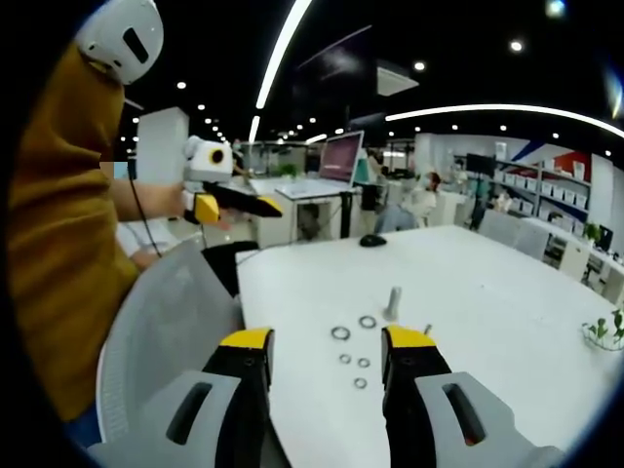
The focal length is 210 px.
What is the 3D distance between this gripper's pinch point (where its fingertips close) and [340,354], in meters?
0.20

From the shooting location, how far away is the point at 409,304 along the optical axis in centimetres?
40.1

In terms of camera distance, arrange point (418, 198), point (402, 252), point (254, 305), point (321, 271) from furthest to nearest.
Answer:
point (418, 198) > point (402, 252) > point (321, 271) > point (254, 305)

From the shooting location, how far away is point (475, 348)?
0.834 ft

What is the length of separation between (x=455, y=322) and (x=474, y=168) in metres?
3.06

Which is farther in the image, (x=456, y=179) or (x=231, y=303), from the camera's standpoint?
(x=456, y=179)

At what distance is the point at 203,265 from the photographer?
36.5cm

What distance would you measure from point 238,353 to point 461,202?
338.1cm

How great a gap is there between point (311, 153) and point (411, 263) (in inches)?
162.70

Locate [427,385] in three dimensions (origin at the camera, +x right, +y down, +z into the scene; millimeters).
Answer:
(39, 53, 53)

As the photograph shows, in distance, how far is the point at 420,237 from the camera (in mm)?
821

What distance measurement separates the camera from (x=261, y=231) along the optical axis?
2310 millimetres

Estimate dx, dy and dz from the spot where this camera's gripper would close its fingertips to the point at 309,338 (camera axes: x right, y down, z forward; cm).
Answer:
(-1.8, 10.5, 19.1)

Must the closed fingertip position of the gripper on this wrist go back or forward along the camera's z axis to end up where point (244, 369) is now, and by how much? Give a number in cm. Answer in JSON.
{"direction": "back", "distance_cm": 5.7}

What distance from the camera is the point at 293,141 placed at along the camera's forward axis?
428.6cm

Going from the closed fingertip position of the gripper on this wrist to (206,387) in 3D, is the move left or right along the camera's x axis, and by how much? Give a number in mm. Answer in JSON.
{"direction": "left", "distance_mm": 44}

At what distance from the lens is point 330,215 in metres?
2.63

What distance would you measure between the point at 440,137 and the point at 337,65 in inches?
157.40

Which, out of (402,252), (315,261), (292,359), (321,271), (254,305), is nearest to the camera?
(292,359)

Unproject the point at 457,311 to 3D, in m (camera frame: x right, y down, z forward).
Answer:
(0.307, 0.161, 0.360)

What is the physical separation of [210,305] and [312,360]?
202mm

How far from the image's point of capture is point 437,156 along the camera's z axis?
11.907ft

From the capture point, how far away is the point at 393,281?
1.623 feet

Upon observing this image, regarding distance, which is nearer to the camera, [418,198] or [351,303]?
[351,303]

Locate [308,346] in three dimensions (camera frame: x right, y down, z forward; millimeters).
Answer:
(-15, 174, 300)

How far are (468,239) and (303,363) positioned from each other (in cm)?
94.0

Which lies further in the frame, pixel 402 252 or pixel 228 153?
pixel 402 252
